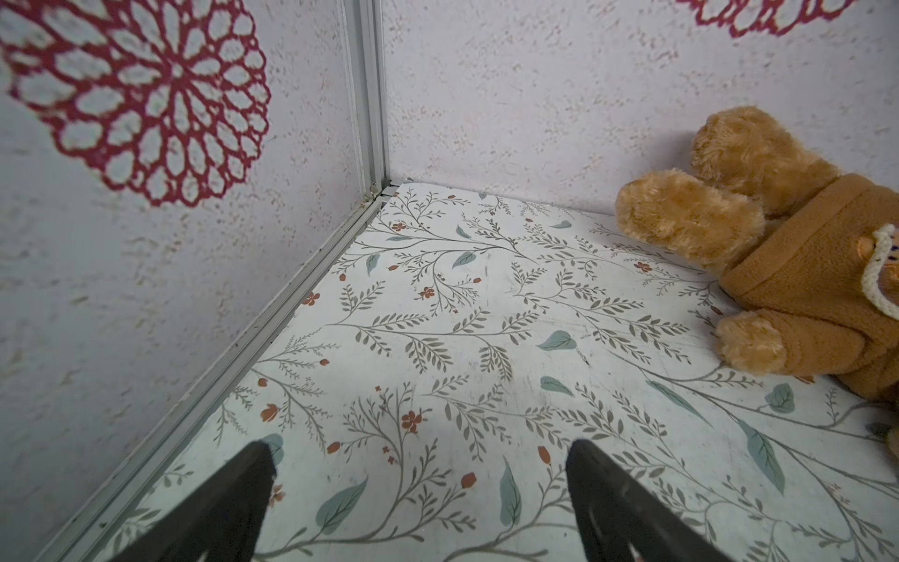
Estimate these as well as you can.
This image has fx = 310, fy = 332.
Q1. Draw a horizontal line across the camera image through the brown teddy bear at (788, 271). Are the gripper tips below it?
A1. Yes.

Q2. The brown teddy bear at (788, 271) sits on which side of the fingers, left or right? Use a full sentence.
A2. The side of the gripper that the brown teddy bear at (788, 271) is on is the right.

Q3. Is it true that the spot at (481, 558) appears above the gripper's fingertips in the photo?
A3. No.

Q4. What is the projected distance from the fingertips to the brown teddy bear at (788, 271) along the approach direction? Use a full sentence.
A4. To be level with the brown teddy bear at (788, 271), the gripper must still advance 14.8cm.

